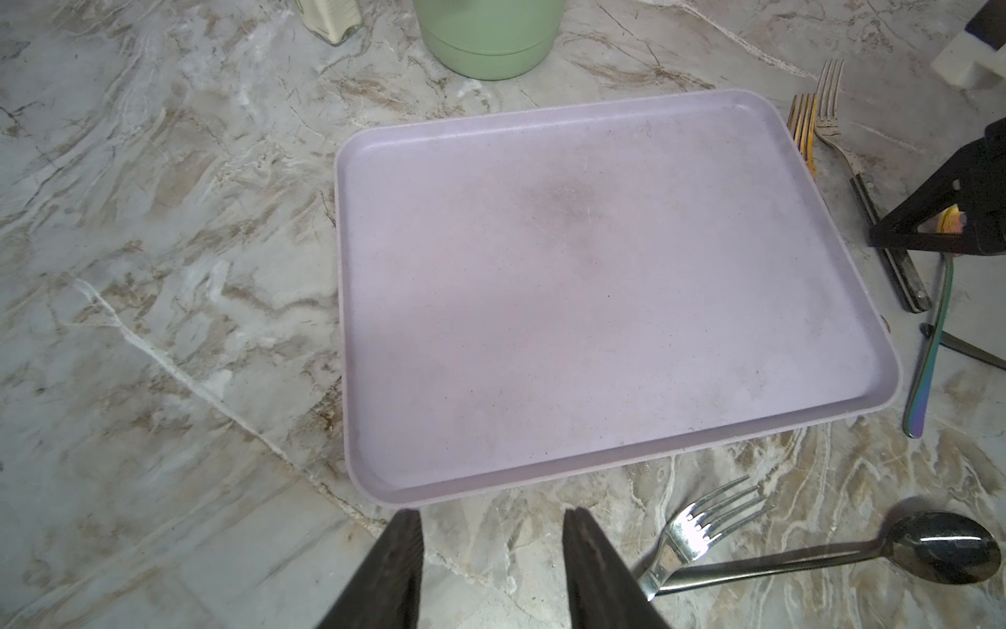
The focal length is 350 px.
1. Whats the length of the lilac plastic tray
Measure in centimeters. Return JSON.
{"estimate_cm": 39.2}
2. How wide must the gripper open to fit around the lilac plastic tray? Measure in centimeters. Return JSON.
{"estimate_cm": 27.1}
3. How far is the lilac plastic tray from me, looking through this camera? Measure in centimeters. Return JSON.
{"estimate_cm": 25.9}
